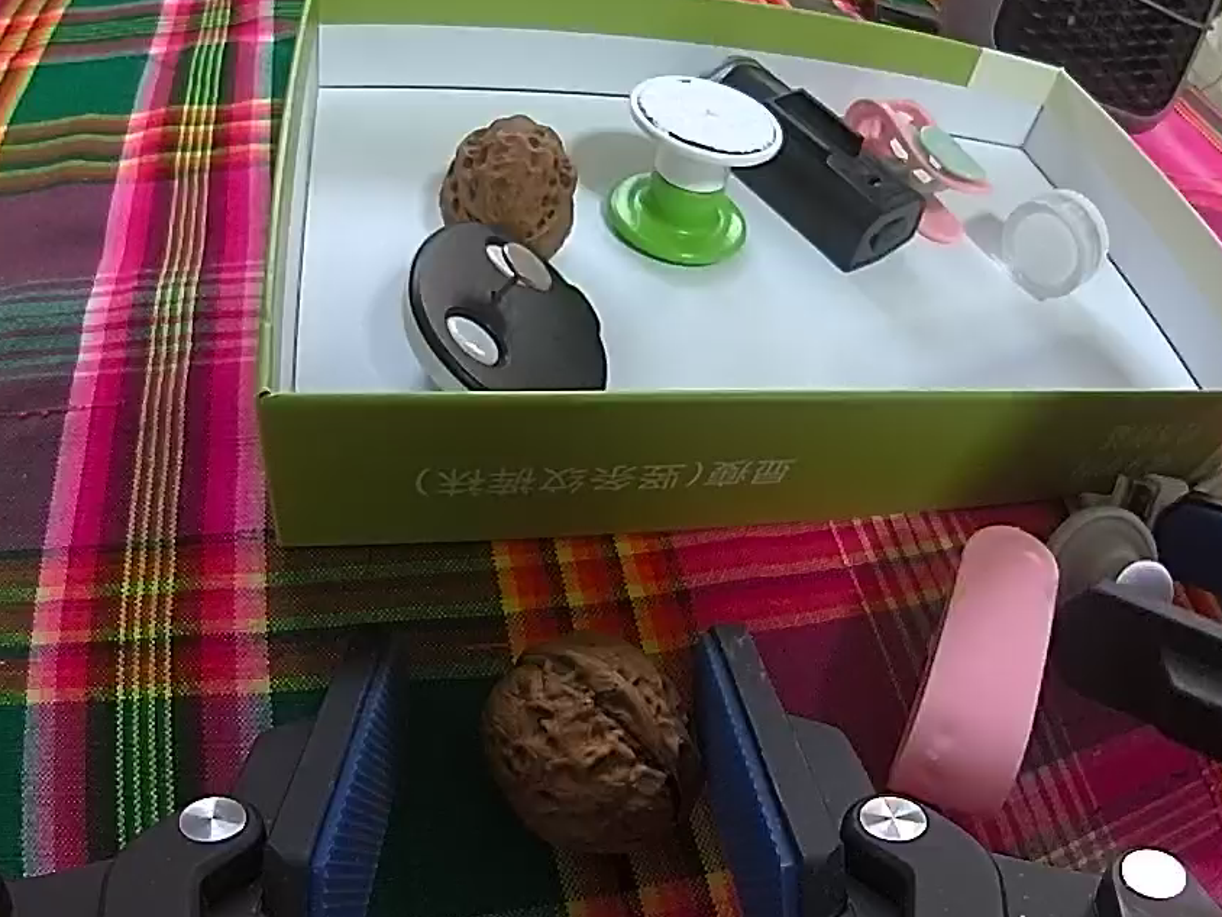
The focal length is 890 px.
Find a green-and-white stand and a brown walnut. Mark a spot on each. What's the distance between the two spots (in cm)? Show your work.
Green-and-white stand: pixel (694, 160), depth ≈ 17.9 cm
Brown walnut: pixel (588, 740), depth ≈ 10.7 cm
Difference in the image plane ≈ 9.8 cm
Depth difference = 17.9 - 10.7 = 7.2 cm
Distance = √(difference in the image plane² + depth difference²) = √(9.8² + 7.2²) = 12.2 cm
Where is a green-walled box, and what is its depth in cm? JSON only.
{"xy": [736, 474], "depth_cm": 13.6}
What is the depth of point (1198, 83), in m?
0.64
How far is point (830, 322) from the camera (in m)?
0.19
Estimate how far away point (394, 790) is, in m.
0.11
